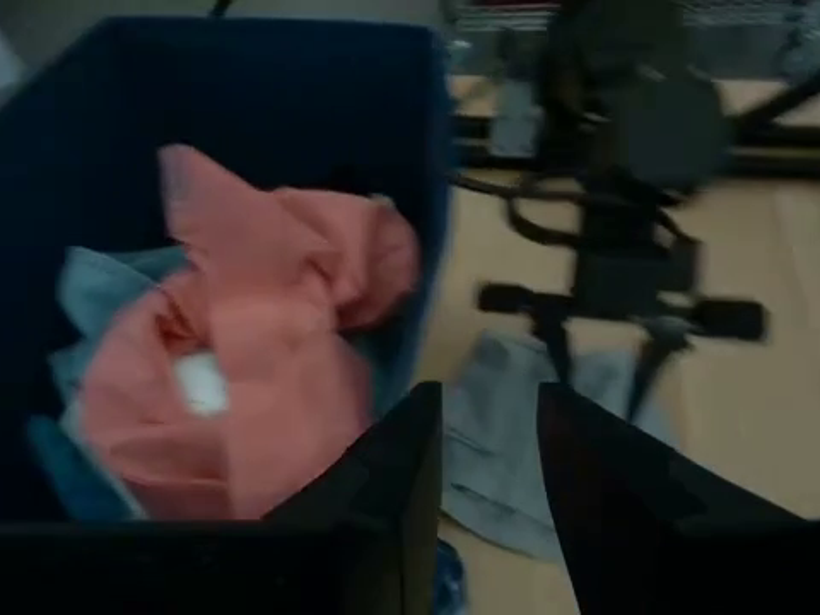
left or right of the jaws: the pink garment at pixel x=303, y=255
Tell me briefly.
Left for the pink garment.

what's the forward distance to the pink garment from the fingertips along the approach axis
Give it in cm. Roughly is fine. Tell me briefly.
Estimated 22 centimetres.

